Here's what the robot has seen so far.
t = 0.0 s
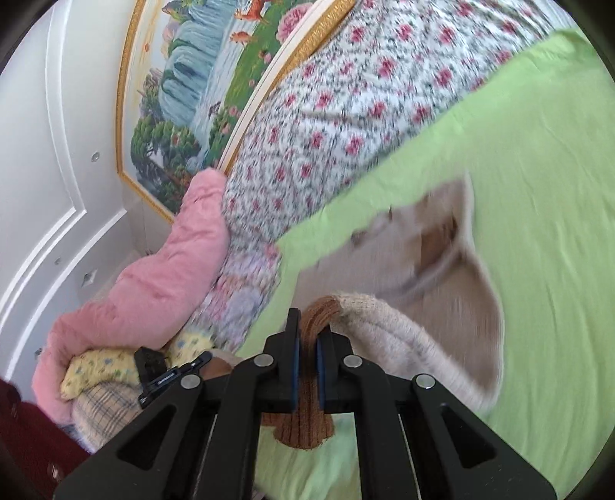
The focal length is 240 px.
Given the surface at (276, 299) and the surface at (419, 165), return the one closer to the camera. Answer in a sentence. When the surface at (276, 299) and the surface at (419, 165) are compared by distance to the camera, the closer is the surface at (419, 165).
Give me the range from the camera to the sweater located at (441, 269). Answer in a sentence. Along the camera's viewing axis, the sweater located at (441, 269) is 261 mm out.
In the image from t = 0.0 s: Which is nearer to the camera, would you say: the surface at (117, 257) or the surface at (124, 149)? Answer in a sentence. Of the surface at (117, 257) and the surface at (124, 149), the shallower in depth is the surface at (124, 149).
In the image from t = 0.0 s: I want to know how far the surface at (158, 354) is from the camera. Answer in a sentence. Measured from the camera, the surface at (158, 354) is 295 mm away.
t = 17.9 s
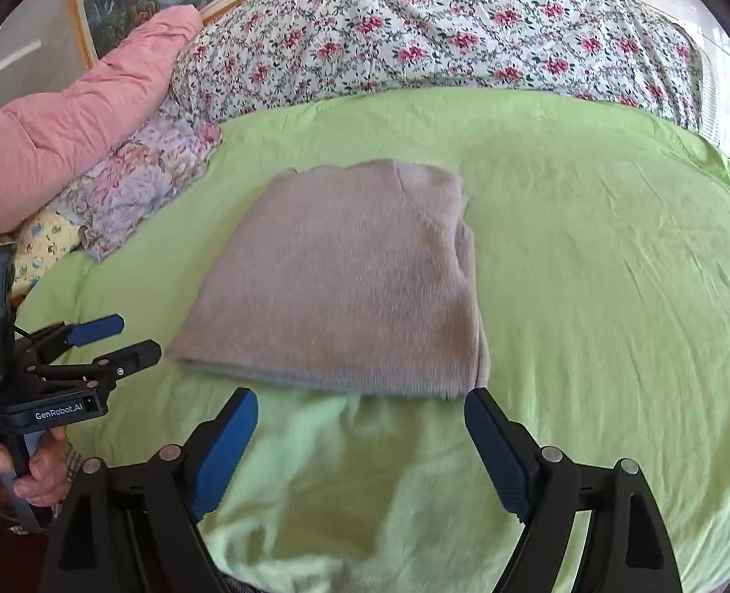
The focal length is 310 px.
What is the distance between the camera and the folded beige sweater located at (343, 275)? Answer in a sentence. From where the picture was taken, the folded beige sweater located at (343, 275) is about 209 mm away.
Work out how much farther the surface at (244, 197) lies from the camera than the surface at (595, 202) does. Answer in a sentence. From the viewpoint, the surface at (244, 197) is farther than the surface at (595, 202) by approximately 196 mm.
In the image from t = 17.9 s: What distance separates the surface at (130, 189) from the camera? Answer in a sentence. In camera coordinates, the surface at (130, 189) has a depth of 504 mm.
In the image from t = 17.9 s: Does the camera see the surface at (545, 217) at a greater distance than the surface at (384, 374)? yes
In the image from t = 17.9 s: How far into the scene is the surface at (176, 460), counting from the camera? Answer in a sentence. The camera sees the surface at (176, 460) at a depth of 64 mm.
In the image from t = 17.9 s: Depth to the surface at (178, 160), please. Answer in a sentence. From where the picture was taken, the surface at (178, 160) is about 587 mm away.
